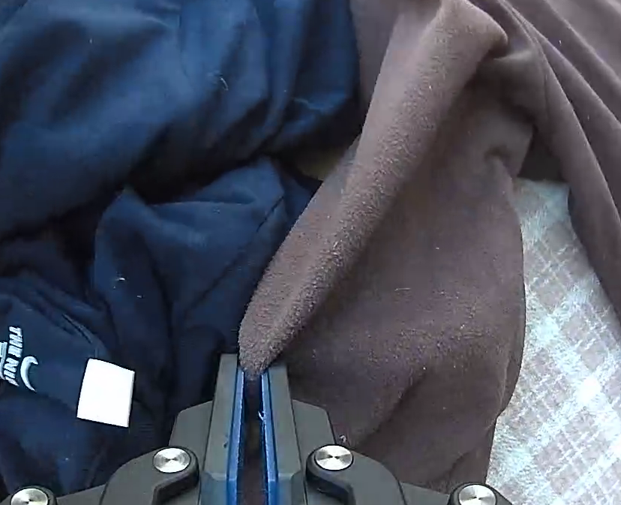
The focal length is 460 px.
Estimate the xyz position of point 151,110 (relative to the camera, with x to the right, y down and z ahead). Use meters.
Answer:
(-0.048, -0.044, 0.131)

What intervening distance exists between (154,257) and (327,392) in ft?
0.205

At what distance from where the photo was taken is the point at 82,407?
10.5 cm

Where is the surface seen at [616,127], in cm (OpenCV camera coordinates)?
(14.0, -5.4, 16.8)

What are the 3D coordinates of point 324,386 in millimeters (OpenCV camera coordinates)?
(4, 37, 123)

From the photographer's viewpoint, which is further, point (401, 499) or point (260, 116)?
point (260, 116)

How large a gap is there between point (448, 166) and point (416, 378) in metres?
0.072

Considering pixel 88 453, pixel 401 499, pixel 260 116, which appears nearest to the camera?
pixel 401 499

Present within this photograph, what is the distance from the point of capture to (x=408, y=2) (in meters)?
0.142

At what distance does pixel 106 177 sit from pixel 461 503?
5.00 inches

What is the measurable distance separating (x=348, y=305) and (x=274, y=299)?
2.3 centimetres

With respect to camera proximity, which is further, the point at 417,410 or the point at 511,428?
the point at 511,428

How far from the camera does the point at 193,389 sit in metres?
0.131

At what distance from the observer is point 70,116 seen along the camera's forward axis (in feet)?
0.414

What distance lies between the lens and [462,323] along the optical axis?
13.3 cm

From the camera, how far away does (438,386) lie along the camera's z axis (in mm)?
133

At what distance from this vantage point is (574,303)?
0.194 m

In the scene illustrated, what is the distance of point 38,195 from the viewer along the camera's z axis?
0.409 ft

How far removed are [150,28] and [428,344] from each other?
0.135 m

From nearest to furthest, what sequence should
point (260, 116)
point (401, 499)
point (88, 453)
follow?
point (401, 499) → point (88, 453) → point (260, 116)

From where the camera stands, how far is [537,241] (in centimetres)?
20.1

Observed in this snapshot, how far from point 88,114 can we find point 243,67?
0.054 meters

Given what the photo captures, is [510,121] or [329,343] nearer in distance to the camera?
[329,343]
